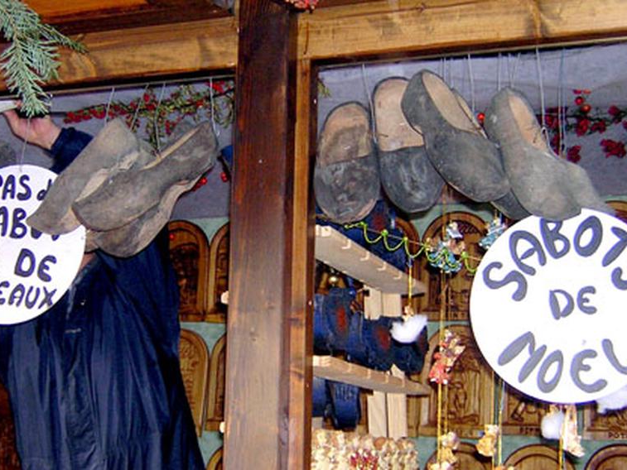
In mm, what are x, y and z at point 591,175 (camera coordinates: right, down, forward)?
(1231, -262, 4679)

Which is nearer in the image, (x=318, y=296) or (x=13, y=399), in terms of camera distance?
(x=318, y=296)

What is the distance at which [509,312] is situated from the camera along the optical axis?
261 centimetres

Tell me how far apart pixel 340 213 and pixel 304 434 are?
25.9 inches

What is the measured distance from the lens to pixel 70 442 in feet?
12.0

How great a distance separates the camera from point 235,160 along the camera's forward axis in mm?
2478

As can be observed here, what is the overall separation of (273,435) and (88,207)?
0.84 m

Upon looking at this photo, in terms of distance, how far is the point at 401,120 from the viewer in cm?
286

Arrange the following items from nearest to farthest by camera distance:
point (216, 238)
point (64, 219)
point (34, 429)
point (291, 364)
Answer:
point (291, 364), point (64, 219), point (34, 429), point (216, 238)

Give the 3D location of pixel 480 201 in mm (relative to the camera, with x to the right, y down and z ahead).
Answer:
(422, -85, 2660)

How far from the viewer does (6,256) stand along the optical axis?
294 cm

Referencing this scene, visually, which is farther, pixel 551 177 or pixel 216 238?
pixel 216 238

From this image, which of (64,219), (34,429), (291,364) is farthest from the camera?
(34,429)

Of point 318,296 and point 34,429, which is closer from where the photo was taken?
point 318,296

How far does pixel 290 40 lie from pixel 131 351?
1683mm

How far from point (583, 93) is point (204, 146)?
1.82m

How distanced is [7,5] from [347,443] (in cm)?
167

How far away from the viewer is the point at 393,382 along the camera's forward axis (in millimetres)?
3566

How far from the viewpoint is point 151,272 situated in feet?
12.9

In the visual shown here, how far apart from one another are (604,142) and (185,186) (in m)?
2.22

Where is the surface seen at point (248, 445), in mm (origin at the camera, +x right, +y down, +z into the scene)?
(-142, 464, 2312)

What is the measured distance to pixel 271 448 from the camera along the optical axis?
7.54 ft

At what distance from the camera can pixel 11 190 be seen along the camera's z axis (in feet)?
9.89
